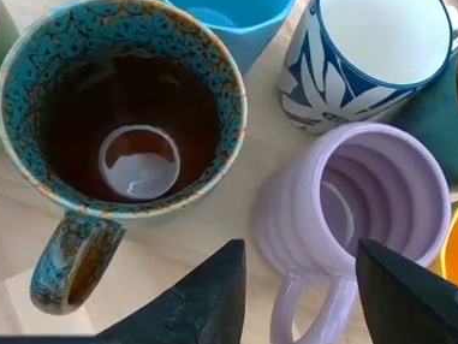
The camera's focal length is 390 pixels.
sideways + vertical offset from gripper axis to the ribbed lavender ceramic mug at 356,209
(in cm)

Right 5.4 cm and down 6.2 cm

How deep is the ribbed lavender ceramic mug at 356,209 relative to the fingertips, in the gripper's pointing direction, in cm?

16.9 cm

